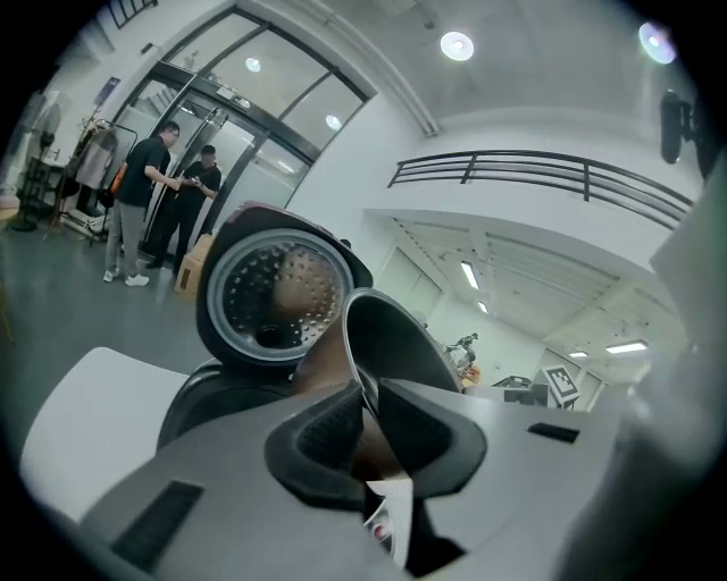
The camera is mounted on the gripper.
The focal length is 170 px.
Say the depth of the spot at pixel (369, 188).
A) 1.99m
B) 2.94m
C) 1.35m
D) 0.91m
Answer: B
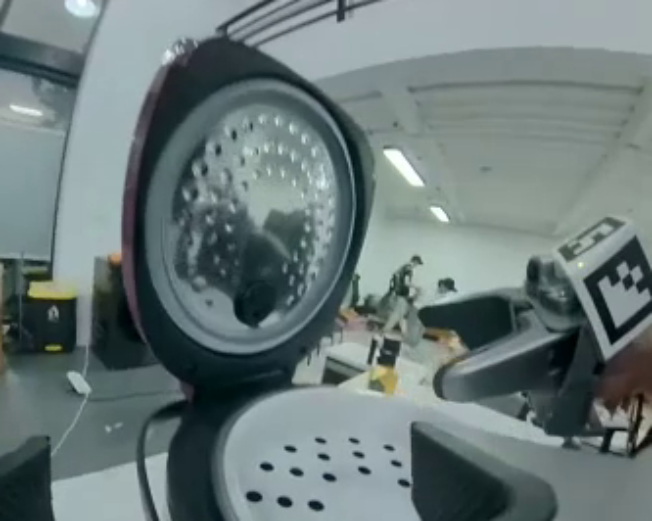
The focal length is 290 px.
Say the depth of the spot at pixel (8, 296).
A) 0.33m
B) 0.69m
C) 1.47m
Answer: C
